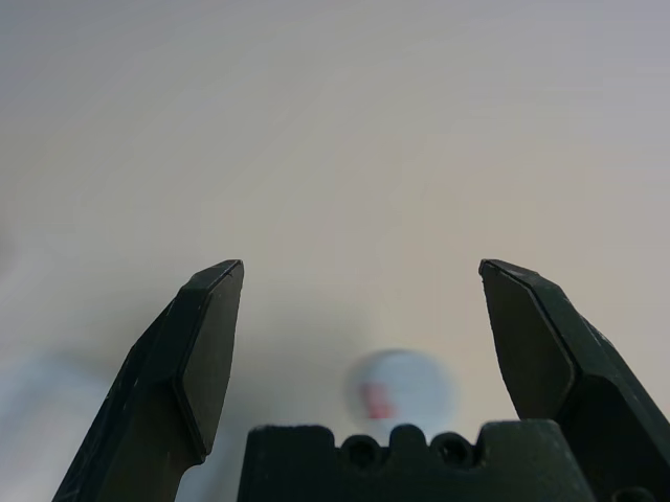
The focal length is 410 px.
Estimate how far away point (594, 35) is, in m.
0.422
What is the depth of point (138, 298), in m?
0.262
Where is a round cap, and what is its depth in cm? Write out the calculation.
Location: (403, 387)
Edges: (347, 399), (453, 387)
Span in pixels = sqrt((453 - 347)^2 + (399 - 387)^2) = 107 px
Physical span: about 5.5 cm
Depth = focal length * physical span / span in pixels = 410 * 5.5 / 107 = 21.1 cm
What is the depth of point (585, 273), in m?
0.247
